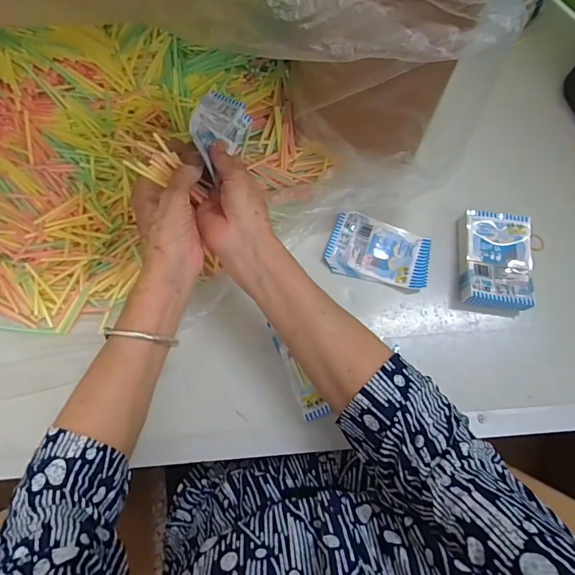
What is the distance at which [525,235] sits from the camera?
1.535 feet

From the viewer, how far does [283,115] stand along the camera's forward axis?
1.636 ft

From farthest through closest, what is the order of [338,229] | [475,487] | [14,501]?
[338,229]
[14,501]
[475,487]

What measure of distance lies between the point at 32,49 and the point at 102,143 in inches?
4.70

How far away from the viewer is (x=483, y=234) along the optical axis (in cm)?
47.0

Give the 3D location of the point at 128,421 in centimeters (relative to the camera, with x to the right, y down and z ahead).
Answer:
(-12.8, 10.6, 35.5)

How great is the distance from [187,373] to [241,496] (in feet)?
0.45

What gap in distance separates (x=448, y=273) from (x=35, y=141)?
19.09 inches

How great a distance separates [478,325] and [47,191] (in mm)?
487

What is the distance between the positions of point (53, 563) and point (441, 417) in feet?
0.91

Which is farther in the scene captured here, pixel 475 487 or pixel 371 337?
pixel 371 337

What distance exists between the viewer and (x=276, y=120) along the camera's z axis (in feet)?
1.64

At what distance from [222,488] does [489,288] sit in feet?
1.17

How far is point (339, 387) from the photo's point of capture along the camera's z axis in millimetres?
353

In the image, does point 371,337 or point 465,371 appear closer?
point 371,337

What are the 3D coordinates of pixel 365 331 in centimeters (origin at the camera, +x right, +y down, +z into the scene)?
(6.4, 3.4, 35.5)

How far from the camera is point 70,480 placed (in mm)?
320

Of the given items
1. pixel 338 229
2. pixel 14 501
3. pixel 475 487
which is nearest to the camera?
pixel 475 487

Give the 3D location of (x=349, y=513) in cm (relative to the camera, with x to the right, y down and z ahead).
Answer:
(4.9, 17.8, 35.8)

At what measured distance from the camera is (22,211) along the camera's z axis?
17.96 inches

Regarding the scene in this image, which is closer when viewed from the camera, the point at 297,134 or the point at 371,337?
the point at 371,337

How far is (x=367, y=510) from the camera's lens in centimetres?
36.2

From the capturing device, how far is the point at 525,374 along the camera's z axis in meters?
0.46
